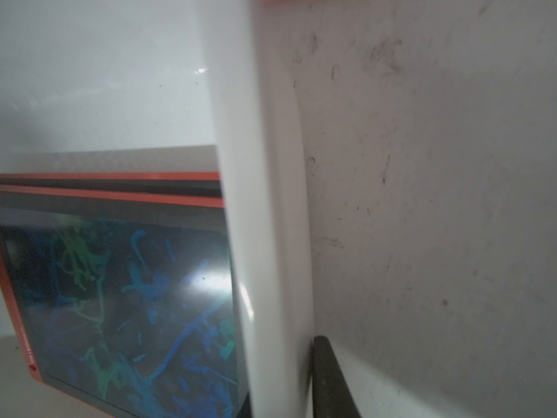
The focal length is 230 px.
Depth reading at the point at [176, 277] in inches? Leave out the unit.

4.6

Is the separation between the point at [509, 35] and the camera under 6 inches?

yes

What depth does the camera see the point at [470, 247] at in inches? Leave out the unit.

3.0

